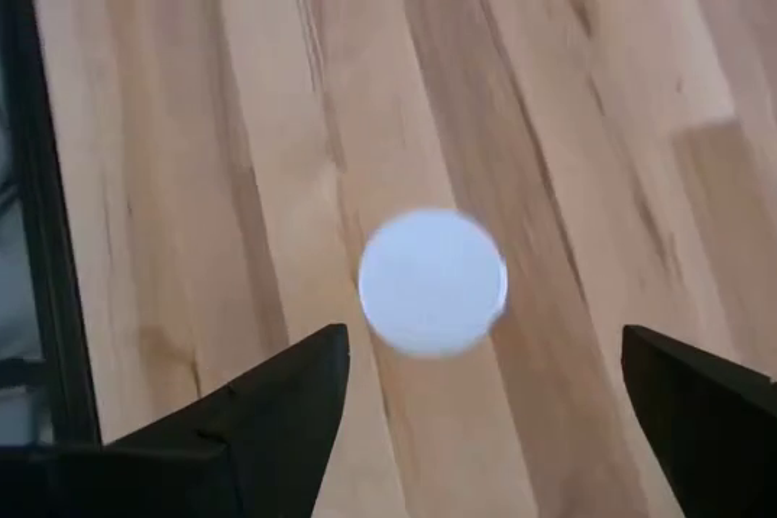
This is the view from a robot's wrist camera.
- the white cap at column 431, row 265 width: 0.05 metres
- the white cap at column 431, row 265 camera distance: 0.14 metres
